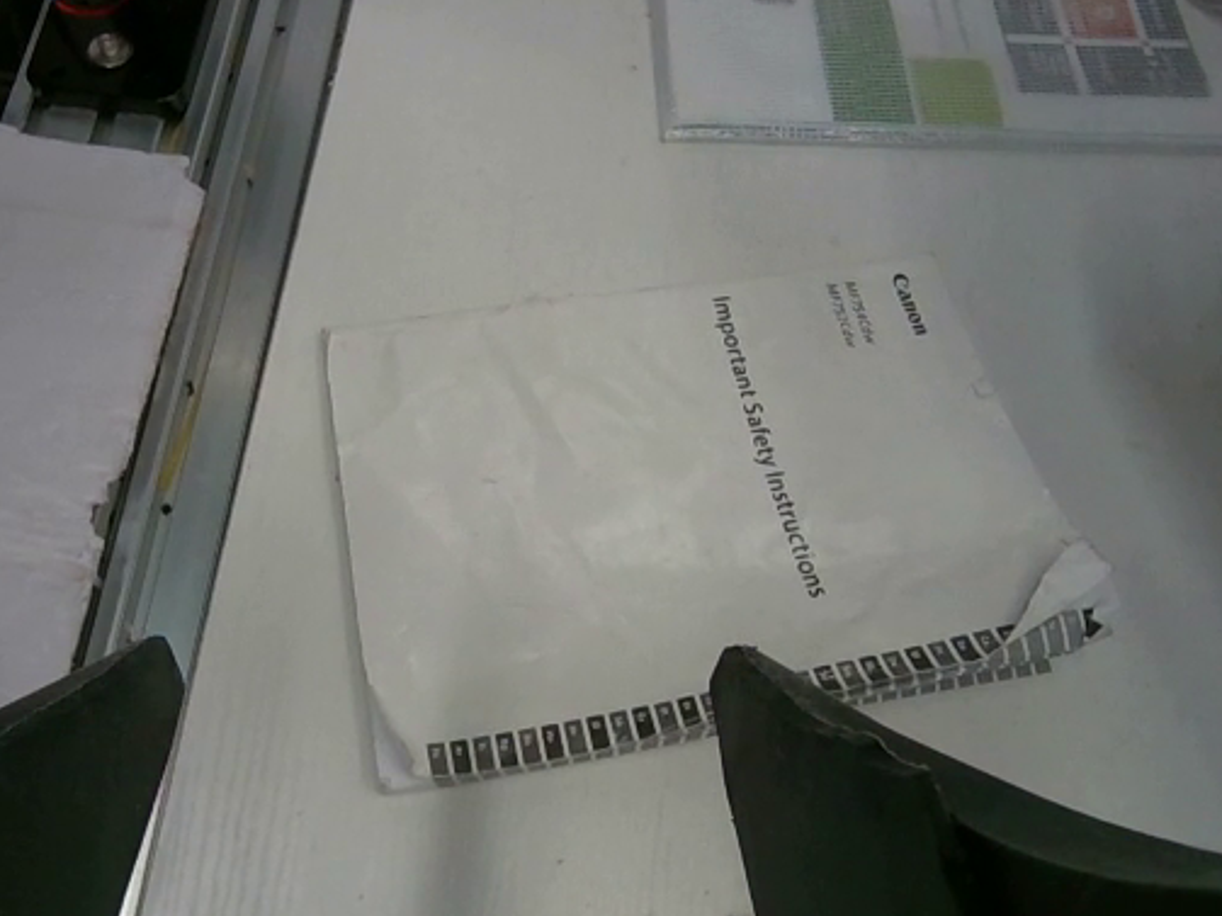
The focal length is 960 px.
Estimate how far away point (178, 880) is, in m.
0.311
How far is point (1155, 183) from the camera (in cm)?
42.2
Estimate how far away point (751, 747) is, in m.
0.132
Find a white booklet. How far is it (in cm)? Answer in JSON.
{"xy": [606, 489], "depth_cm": 35.6}
